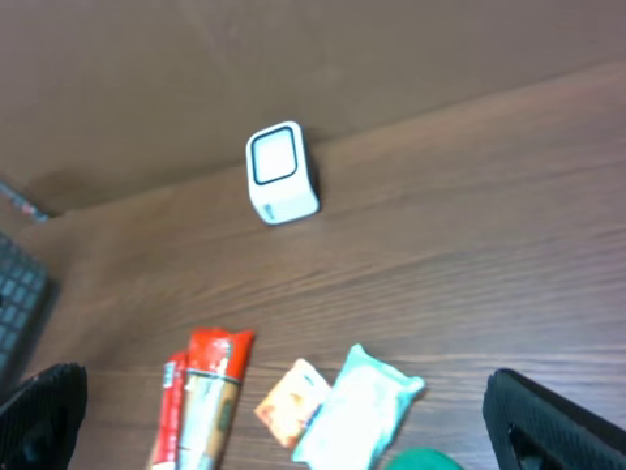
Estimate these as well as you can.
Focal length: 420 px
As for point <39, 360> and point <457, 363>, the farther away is point <39, 360>.
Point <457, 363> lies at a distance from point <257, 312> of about 253 mm.
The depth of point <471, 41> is 554 mm.
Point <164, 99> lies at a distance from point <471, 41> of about 467 mm.
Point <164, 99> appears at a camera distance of 682 mm.
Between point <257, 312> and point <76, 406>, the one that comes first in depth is point <76, 406>.
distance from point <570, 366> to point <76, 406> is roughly 408 mm
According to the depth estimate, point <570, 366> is 381 mm from the camera.
